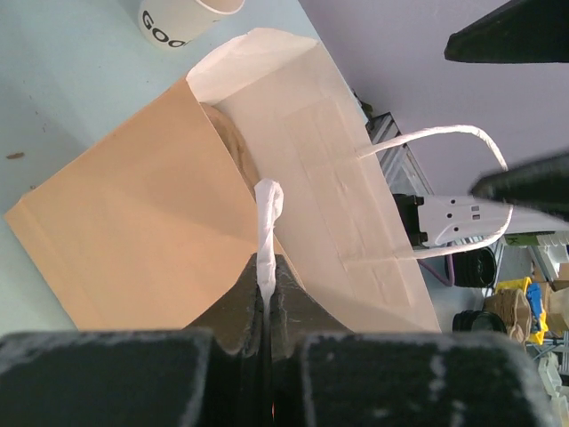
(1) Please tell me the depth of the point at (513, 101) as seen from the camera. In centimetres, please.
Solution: Somewhere near 66.9 cm.
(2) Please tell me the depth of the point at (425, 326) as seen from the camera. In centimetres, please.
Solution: Somewhere near 26.8 cm.
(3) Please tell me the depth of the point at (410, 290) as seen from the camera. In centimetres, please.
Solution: Somewhere near 26.4 cm.
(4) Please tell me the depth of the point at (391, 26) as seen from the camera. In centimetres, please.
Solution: Somewhere near 67.9 cm.
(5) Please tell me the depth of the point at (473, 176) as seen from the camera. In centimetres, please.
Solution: Somewhere near 79.7 cm.
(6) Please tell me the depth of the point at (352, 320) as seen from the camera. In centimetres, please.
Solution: Somewhere near 29.1 cm.
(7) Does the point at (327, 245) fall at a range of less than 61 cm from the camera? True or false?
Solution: True.
